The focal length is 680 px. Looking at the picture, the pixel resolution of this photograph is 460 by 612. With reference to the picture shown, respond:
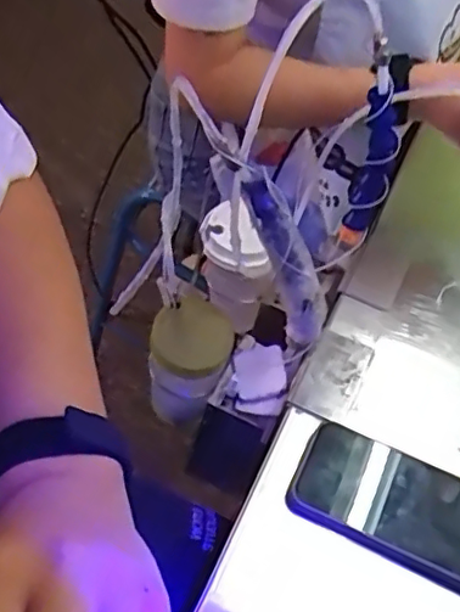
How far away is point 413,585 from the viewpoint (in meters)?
0.588

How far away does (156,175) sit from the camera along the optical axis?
1.027 meters

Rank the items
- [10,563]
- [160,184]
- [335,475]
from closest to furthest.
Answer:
[10,563]
[335,475]
[160,184]

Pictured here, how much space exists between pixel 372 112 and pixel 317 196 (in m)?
0.236

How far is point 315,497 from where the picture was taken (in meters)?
0.493

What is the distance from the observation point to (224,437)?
0.648 metres

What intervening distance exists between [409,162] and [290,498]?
619 mm

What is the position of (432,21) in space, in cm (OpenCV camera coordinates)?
(18.5, -26.0, 66.1)

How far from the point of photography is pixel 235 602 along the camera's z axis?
2.072 ft

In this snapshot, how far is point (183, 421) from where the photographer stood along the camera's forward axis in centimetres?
69.7

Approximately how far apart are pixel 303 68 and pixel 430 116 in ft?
0.397

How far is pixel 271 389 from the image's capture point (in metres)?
0.611

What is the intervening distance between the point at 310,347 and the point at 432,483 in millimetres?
151

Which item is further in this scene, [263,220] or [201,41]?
[201,41]

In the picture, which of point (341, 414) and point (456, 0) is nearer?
point (341, 414)

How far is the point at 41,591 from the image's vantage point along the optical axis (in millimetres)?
220

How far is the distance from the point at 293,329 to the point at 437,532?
202 millimetres

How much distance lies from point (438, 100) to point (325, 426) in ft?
0.954

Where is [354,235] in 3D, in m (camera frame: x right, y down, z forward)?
(0.122, -0.068, 0.686)

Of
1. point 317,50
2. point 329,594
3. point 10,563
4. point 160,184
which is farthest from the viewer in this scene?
point 160,184

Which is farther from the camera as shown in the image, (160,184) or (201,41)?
(160,184)

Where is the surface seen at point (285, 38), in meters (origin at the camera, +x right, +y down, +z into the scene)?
(0.039, -0.192, 0.512)

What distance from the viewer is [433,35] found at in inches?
26.74
